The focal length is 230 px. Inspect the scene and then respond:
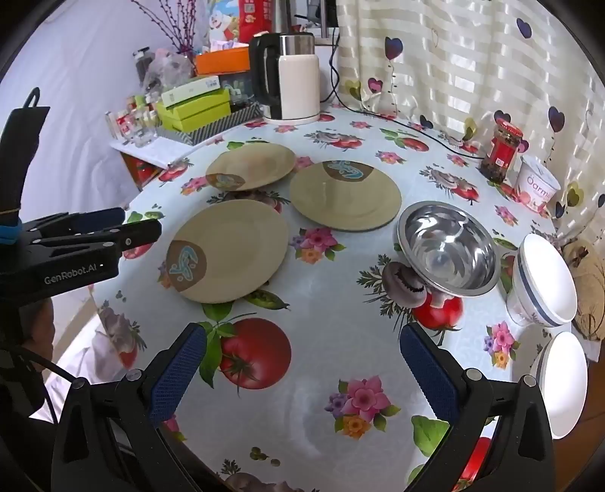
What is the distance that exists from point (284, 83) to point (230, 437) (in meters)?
0.589

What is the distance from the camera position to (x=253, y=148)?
384 millimetres

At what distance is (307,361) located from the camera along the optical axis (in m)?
0.185

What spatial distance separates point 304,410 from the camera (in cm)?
15.9

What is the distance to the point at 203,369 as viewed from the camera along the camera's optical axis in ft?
0.593

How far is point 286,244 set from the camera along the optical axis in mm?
245

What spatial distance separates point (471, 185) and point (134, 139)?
2.983 ft

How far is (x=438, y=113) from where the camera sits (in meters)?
0.434

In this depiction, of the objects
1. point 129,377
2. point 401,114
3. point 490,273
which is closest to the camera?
point 129,377

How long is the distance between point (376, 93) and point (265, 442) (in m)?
0.745

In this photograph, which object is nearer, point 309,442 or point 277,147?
point 309,442

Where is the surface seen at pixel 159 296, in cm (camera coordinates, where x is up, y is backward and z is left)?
(-4.5, -22.8, 16.3)

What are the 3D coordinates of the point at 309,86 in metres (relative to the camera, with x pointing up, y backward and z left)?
(0.389, -0.424, -0.018)

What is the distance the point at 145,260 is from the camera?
0.262 metres

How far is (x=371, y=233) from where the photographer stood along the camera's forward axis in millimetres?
267

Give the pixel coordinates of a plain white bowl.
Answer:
(565,382)

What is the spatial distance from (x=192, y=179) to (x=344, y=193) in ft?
0.870

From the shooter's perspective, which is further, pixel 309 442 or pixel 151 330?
pixel 151 330
